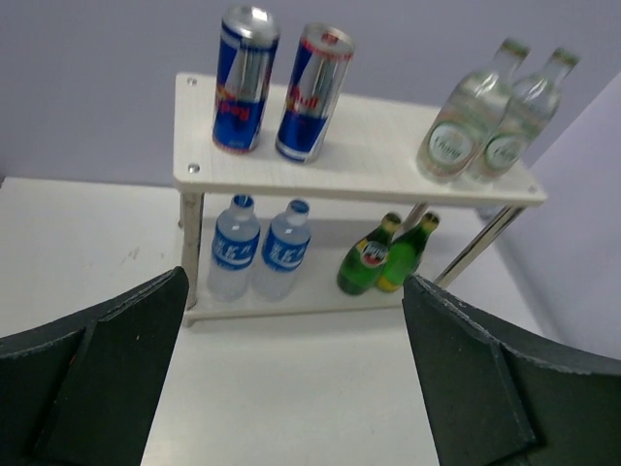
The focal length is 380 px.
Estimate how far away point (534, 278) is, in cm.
95.7
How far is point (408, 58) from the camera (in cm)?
68.0
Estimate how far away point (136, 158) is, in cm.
75.0
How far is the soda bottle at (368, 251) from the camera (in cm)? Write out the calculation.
Real size ≈ 5.3 cm
Opposite edges: (355, 244), (384, 260)
Size in the image = sqrt((384 - 355)^2 + (260 - 244)^2) = 33 px
Distance = focal length * real size / size in the image = 380 * 5.3 / 33 = 61.0 cm
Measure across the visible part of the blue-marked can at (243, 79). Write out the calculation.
Real size ≈ 4.8 cm
Opposite edges: (216, 77), (267, 81)
Size in the image = sqrt((267 - 216)^2 + (81 - 77)^2) = 51 px
